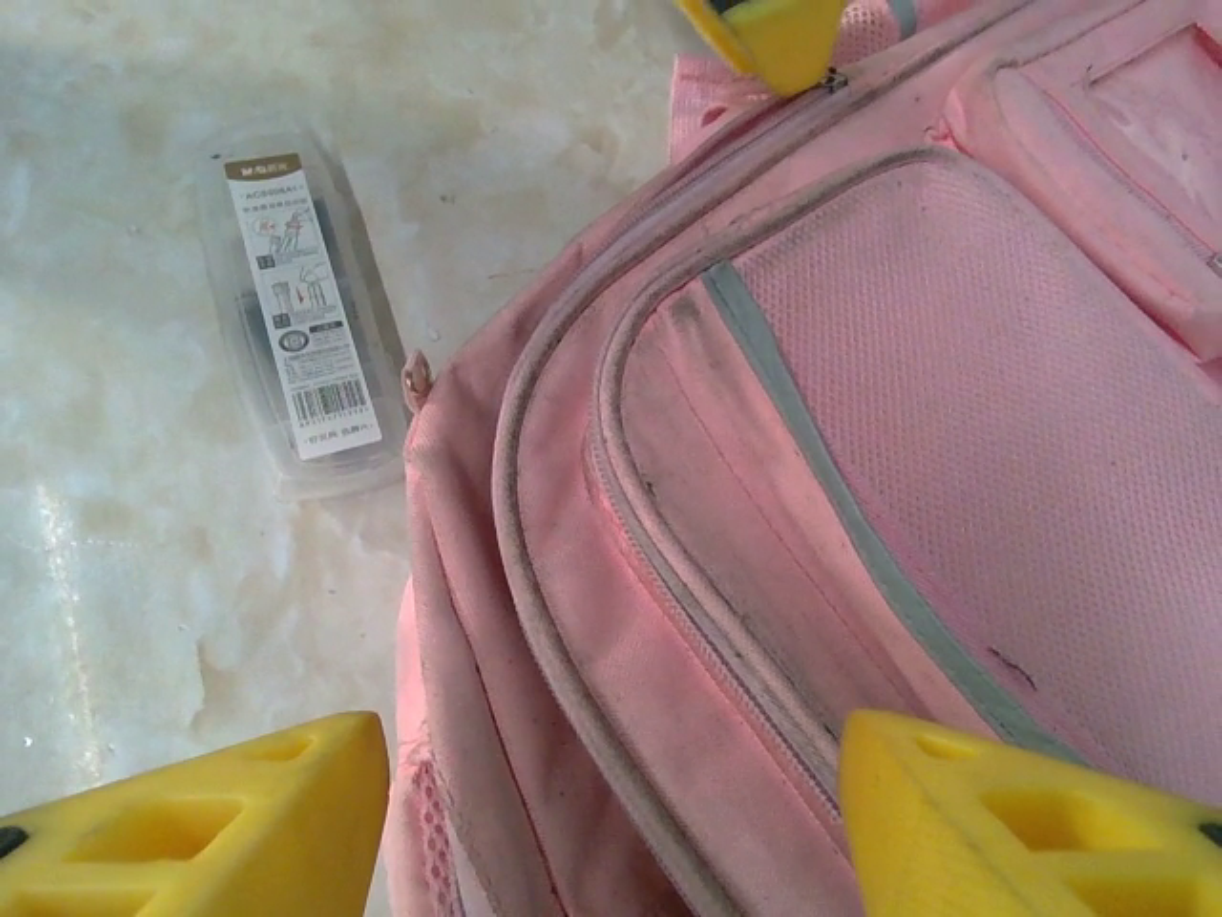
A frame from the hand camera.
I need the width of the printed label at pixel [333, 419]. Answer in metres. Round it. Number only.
0.02

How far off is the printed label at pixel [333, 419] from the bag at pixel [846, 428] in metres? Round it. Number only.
0.15

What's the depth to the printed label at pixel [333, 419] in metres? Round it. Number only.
0.23

